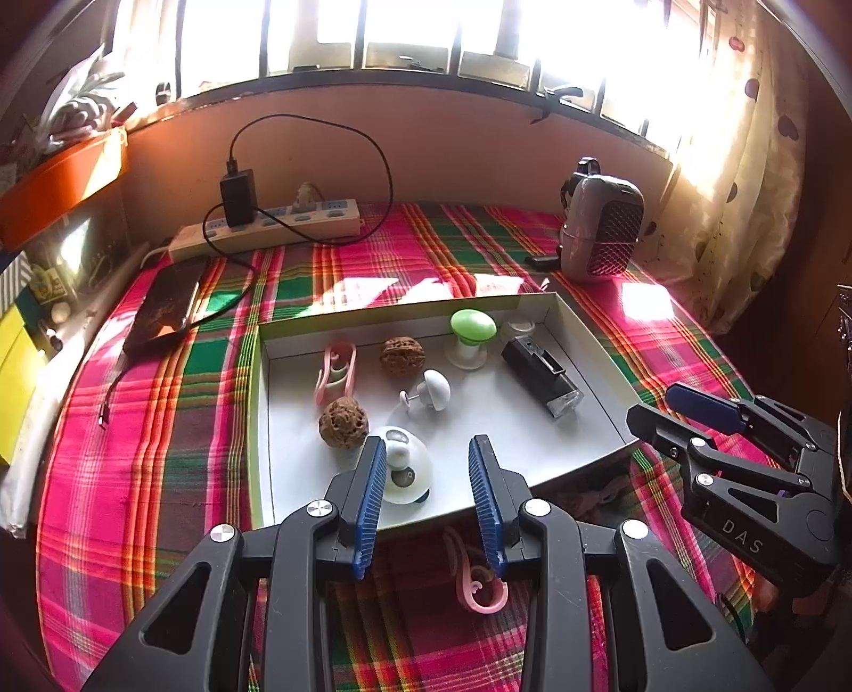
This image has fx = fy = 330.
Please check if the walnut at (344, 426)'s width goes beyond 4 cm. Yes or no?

No.

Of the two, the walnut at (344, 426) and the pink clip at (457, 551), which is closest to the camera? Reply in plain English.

Of the walnut at (344, 426) and the pink clip at (457, 551), nearest the camera position is the pink clip.

